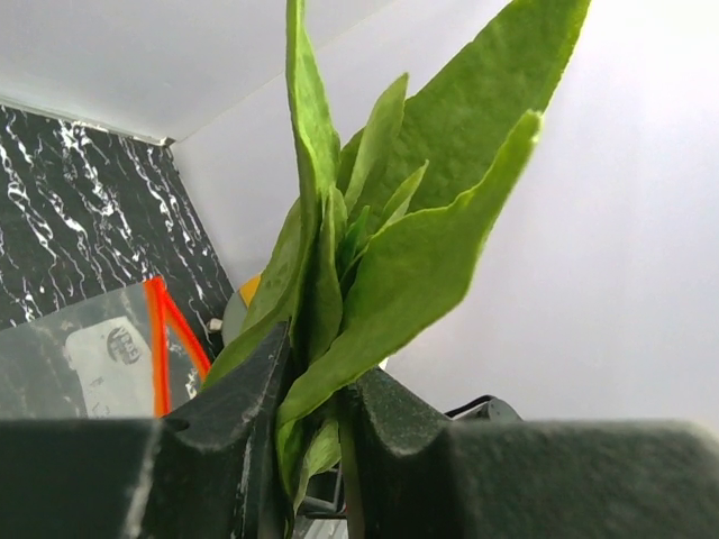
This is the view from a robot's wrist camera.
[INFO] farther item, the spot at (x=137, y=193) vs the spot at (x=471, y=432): the spot at (x=137, y=193)
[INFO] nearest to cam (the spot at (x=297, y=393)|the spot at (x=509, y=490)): the spot at (x=509, y=490)
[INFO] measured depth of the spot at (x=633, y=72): 757mm
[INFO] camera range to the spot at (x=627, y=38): 755mm
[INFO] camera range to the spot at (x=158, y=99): 797mm
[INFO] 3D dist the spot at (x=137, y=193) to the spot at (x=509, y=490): 832mm
